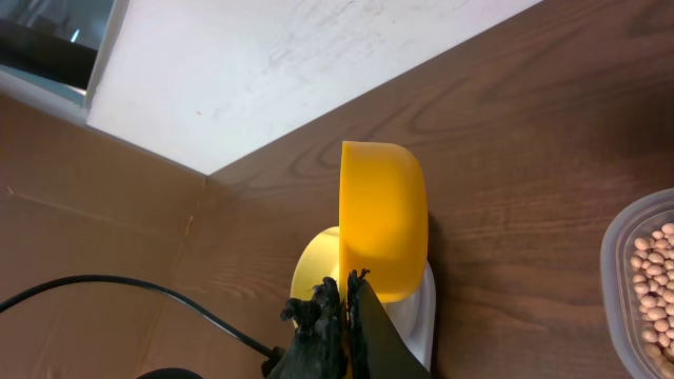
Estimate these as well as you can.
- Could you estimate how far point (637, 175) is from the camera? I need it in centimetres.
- 25.5 cm
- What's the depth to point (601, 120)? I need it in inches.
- 11.4 in
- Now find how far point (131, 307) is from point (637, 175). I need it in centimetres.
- 105.1 cm
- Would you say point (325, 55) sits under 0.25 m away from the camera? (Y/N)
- N
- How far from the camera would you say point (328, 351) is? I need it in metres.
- 0.065 m
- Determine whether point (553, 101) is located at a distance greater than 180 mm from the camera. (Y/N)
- Y
